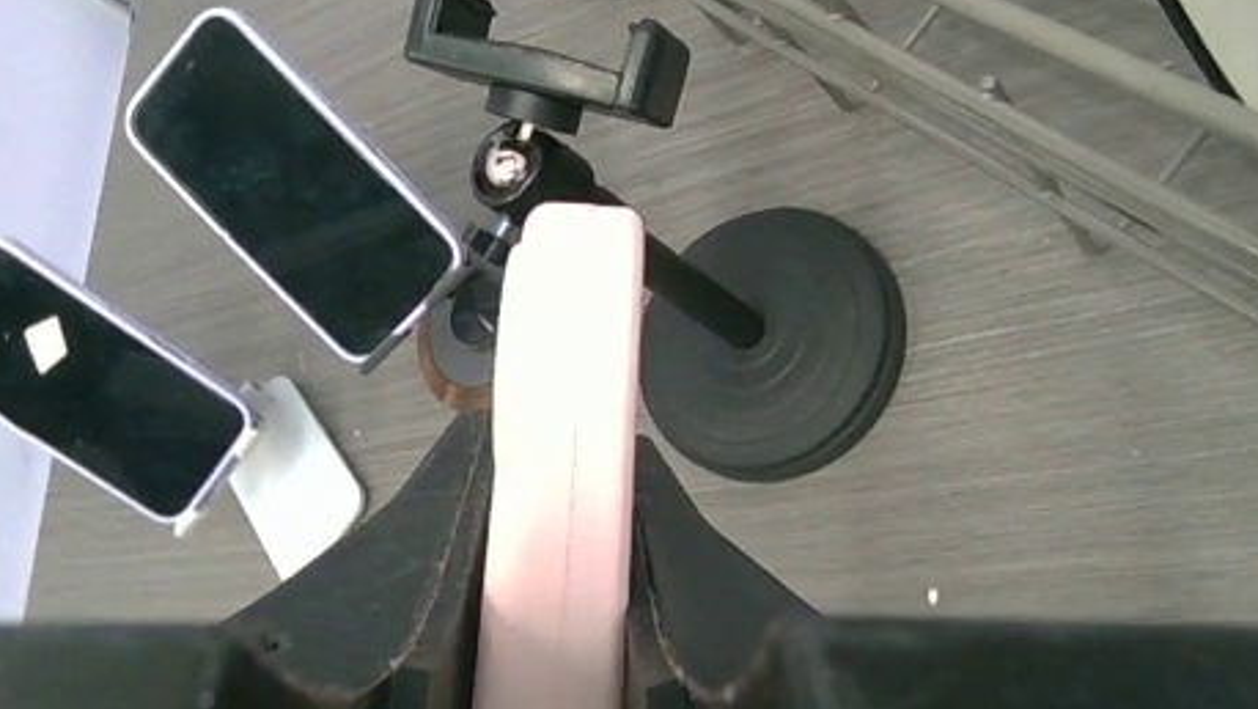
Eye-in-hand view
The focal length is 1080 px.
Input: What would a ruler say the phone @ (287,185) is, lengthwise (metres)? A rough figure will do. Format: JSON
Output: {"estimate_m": 0.15}
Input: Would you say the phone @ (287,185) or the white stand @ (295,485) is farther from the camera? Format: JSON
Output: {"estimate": "white stand"}
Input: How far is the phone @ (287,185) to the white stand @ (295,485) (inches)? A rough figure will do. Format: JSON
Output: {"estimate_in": 7}
